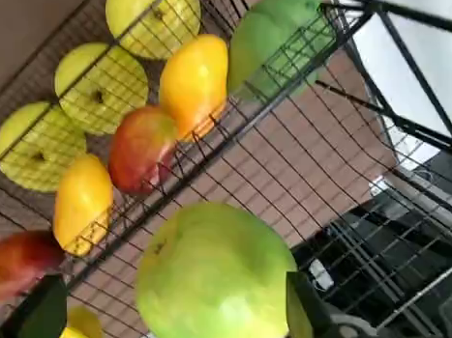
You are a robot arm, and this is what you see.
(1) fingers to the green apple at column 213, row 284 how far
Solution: 27 millimetres
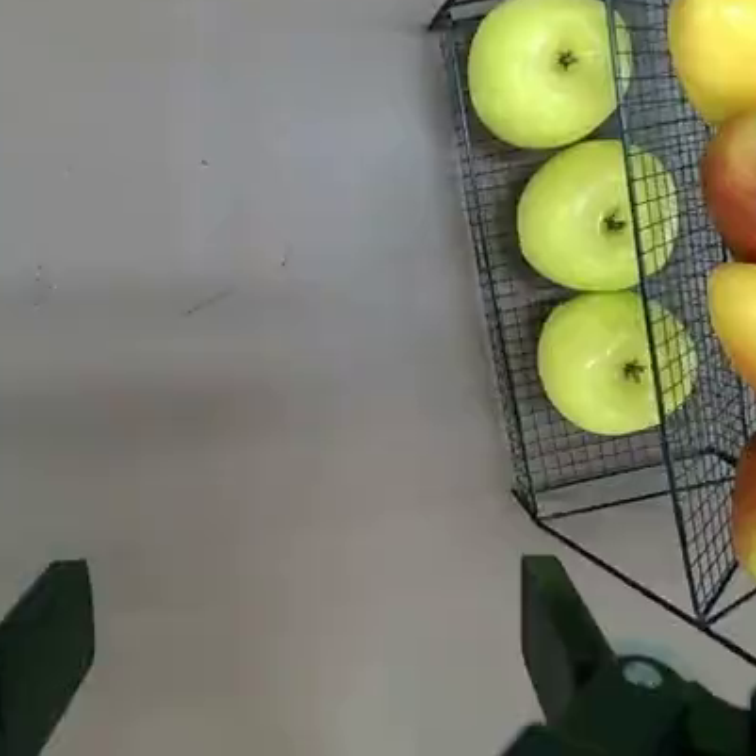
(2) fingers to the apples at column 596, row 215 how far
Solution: 410 millimetres
